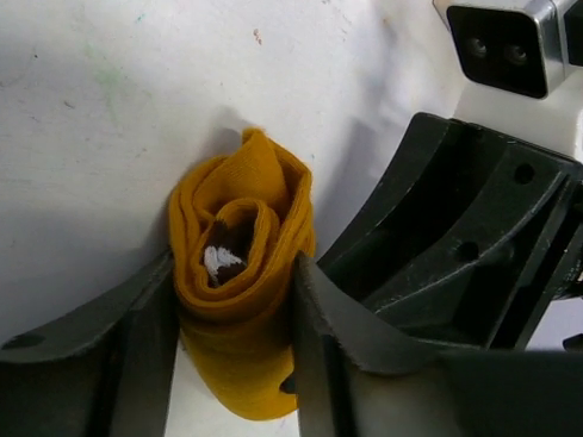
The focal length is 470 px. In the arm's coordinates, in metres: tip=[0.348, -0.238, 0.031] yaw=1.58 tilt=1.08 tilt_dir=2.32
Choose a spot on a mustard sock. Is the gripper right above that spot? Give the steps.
Mustard sock: at (239, 272)
Where the gripper would land: (236, 258)
Offset right in the picture ≈ -0.010 m
Offset up in the picture ≈ 0.001 m
Picture right, in the arm's axes = (cos(yaw), sin(yaw)) = (cos(1.58), sin(1.58)) = (-0.009, 1.000)
Picture up, in the arm's axes = (-sin(yaw), cos(yaw)) = (-1.000, -0.009)
Move = offset right × picture right + offset up × picture up = -0.010 × (-0.009, 1.000) + 0.001 × (-1.000, -0.009) = (-0.001, -0.010) m
Goal = tip + move = (0.348, -0.238) + (-0.001, -0.010) = (0.347, -0.248) m
Length of the move = √((-0.001)² + (-0.010)²) = 0.010 m
Lined up (within 0.02 m)? 0.010 < 0.02, so yes
